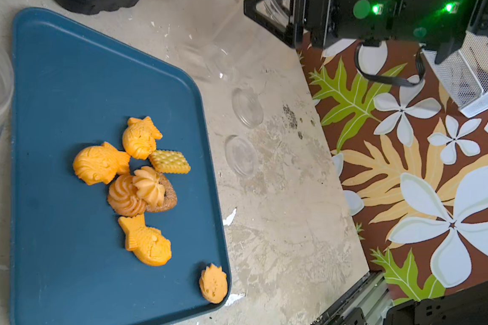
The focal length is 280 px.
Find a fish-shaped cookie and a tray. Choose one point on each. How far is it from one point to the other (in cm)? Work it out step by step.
Fish-shaped cookie: pixel (147, 243), depth ≈ 28.5 cm
Tray: pixel (85, 291), depth ≈ 24.7 cm
Gap across the image ≈ 5.4 cm
Depth gap = 28.5 - 24.7 = 3.8 cm
Total distance = √(gap across the image² + depth gap²) = √(5.4² + 3.8²) = 6.6 cm
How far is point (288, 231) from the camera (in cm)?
50.2
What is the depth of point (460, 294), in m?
0.377
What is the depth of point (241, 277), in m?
0.389
